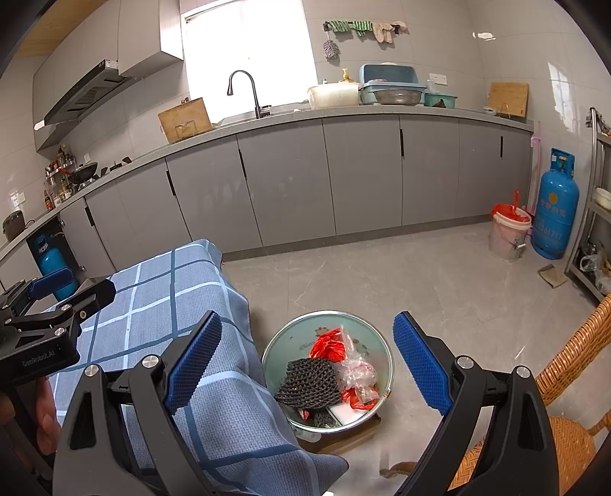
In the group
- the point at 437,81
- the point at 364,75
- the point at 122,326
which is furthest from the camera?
the point at 437,81

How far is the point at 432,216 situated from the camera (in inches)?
52.03

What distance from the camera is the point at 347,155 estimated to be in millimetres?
1123

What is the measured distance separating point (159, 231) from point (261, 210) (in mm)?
683

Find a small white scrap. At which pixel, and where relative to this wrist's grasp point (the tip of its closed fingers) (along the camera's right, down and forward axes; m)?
[349,412], offset (0.075, 0.243, 0.204)

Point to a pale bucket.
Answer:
(510, 237)

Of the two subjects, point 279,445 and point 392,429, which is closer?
point 279,445

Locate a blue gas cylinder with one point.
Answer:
[554, 206]

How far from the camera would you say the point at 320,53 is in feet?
4.092

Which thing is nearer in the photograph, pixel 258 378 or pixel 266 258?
pixel 258 378

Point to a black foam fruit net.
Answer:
(309, 384)

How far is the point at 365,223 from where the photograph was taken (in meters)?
1.329

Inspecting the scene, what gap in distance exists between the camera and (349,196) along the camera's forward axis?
124.1 cm

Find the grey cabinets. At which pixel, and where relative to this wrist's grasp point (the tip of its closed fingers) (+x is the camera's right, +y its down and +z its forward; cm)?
[359,172], offset (28.0, -45.0, 104.2)

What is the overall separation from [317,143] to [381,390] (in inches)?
42.51

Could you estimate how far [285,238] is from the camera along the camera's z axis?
4.450ft

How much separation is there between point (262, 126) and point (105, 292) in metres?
1.102

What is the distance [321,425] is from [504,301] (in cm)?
101.0

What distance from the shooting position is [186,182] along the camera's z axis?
113.8cm

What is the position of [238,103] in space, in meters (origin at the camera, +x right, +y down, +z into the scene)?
(-0.496, -1.083, 1.434)

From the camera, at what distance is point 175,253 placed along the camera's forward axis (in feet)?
1.772

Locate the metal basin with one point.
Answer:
[376, 345]

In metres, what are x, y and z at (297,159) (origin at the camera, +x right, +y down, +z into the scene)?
(-0.041, -0.459, 1.122)
